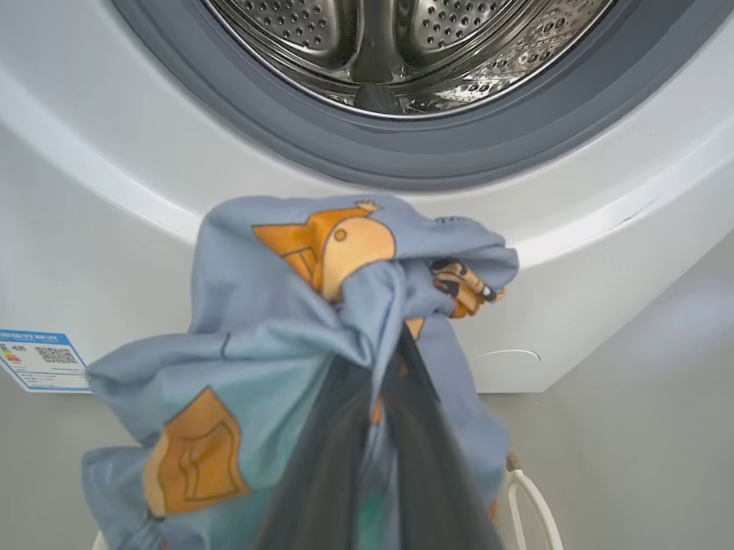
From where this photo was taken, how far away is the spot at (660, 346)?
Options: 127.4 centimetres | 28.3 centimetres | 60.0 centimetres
60.0 centimetres

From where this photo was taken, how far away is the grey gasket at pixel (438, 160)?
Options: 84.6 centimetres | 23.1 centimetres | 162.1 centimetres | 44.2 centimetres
23.1 centimetres

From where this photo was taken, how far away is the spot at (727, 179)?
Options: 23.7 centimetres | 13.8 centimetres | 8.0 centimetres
23.7 centimetres

